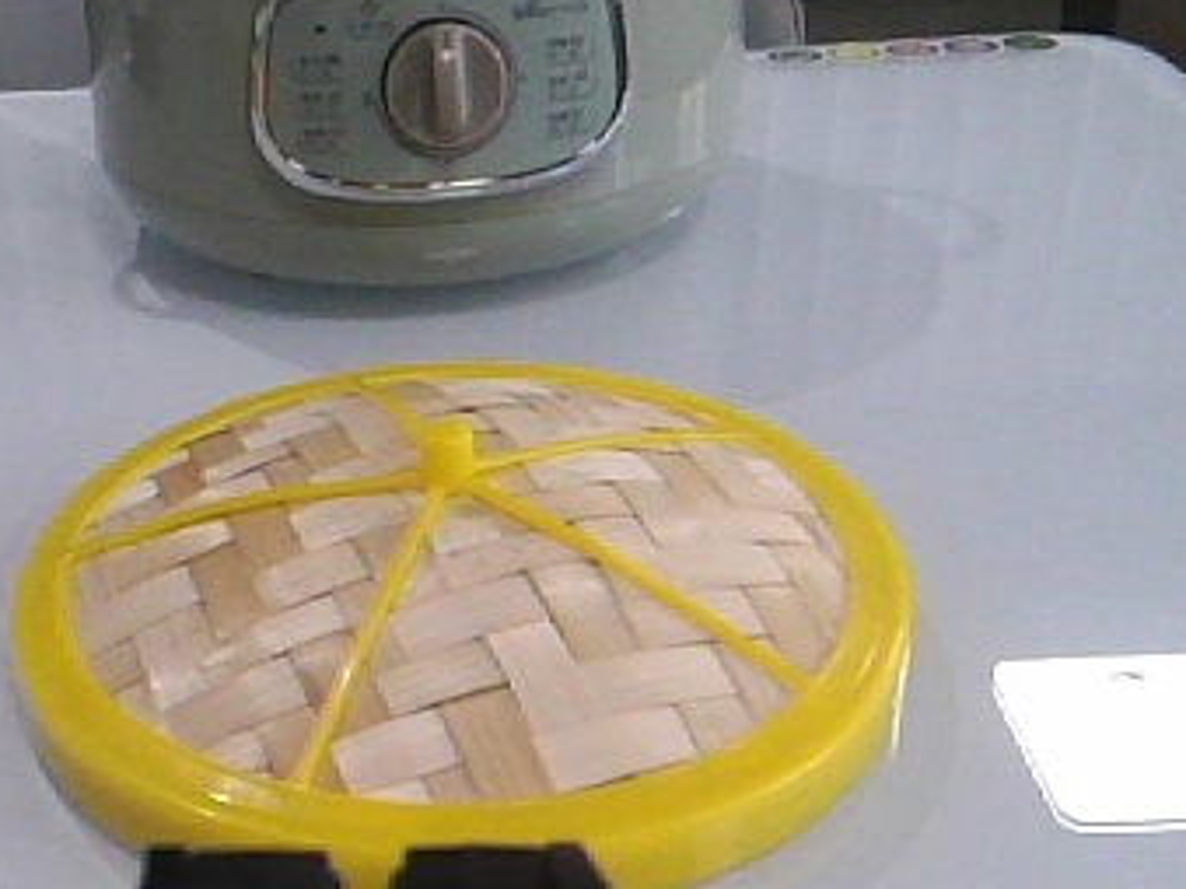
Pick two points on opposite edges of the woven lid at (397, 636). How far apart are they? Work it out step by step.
Physical span ≈ 20.7 cm
Edge pixels: (20, 655), (907, 611)
Span in pixels = sqrt((907 - 20)^2 + (655 - 611)^2) = 888 px
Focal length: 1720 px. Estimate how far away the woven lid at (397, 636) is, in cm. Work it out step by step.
Depth = focal length * physical span / span in pixels = 1720 * 20.7 / 888 = 40.1 cm
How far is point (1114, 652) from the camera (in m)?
0.414
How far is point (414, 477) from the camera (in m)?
0.419
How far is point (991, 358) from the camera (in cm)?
55.3
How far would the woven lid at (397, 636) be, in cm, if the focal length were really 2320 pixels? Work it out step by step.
Depth = focal length * physical span / span in pixels = 2320 * 20.7 / 888 = 54.1 cm
